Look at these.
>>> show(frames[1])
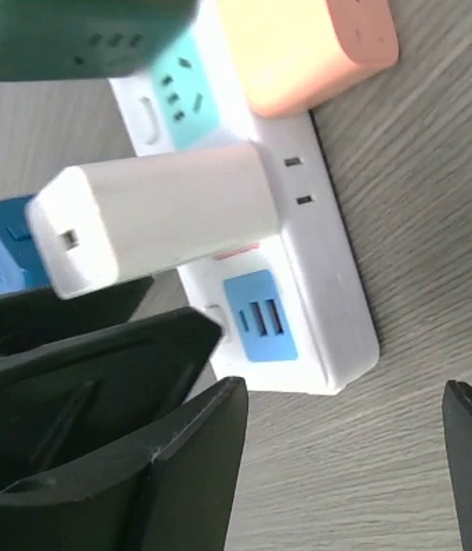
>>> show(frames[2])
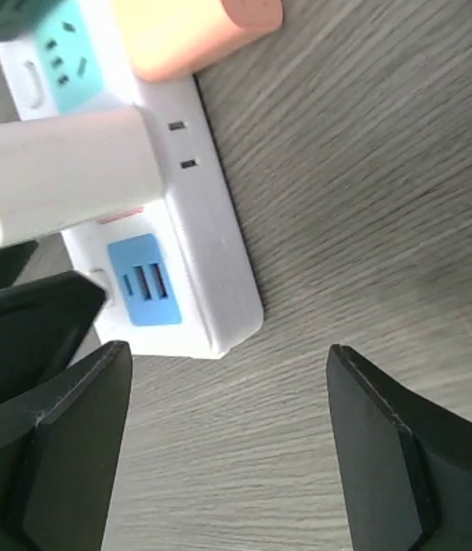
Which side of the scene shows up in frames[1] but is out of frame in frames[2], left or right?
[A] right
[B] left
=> [B] left
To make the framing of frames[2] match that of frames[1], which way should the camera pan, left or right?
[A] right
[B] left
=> [B] left
